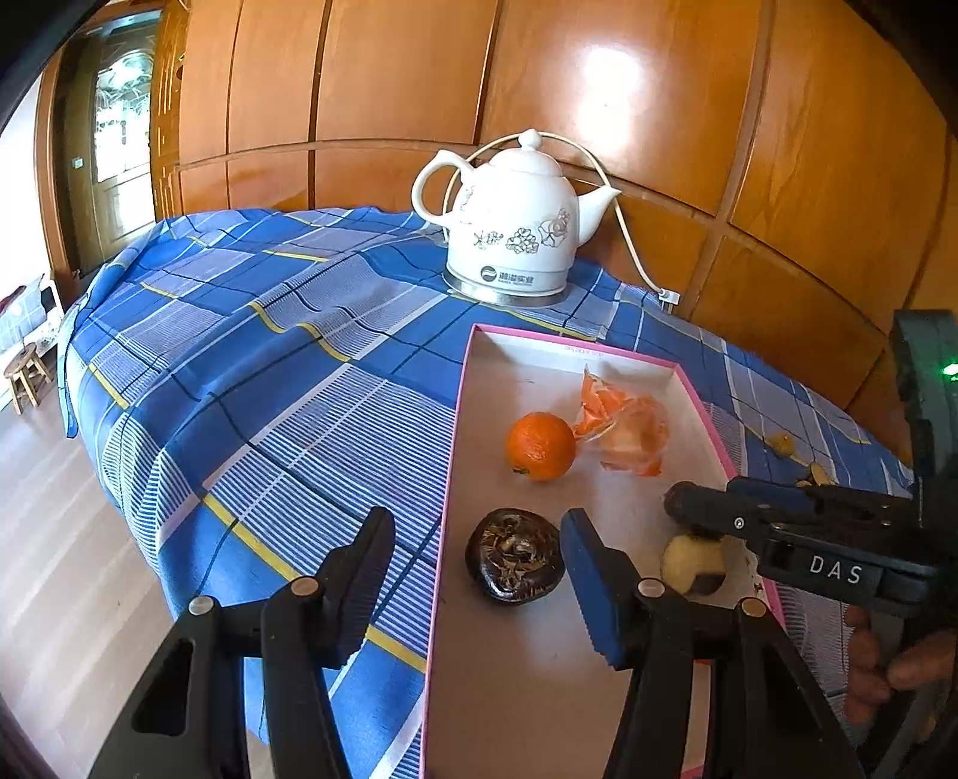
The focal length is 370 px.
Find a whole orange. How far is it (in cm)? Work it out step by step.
Pixel: (540, 442)
Edge pixels: (505, 446), (575, 446)
Span in the image = 575 − 505 = 70 px
Real span ≈ 3.9 cm
Distance = focal length × real span ÷ span in the image = 370 × 3.9 ÷ 70 = 20.6 cm
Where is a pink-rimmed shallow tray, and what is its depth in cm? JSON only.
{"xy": [520, 696], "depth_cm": 12.5}
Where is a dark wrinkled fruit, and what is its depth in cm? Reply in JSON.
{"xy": [514, 558], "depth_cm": 15.2}
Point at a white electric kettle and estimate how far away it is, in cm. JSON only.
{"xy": [517, 223], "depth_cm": 32.8}
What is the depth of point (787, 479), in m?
0.259
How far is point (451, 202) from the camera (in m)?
0.543
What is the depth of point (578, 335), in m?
0.349
